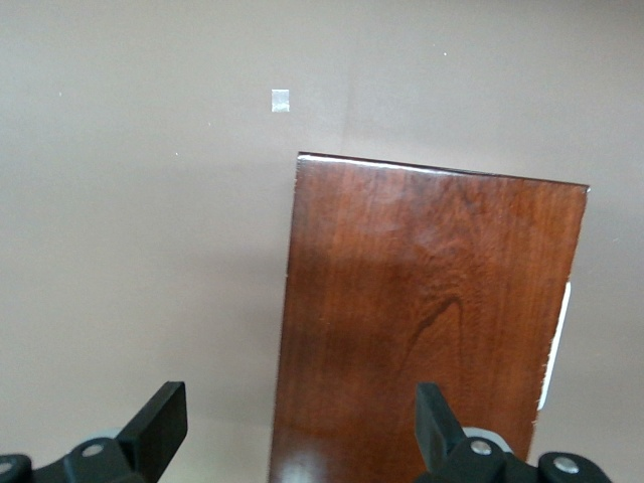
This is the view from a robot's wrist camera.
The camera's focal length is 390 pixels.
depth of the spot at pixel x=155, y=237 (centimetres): 57.4
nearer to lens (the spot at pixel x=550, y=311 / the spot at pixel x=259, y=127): spot at pixel x=550, y=311
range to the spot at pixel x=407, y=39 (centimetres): 51.2
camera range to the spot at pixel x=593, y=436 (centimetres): 59.6
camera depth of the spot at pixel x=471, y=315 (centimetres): 35.9
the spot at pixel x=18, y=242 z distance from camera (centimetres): 58.5
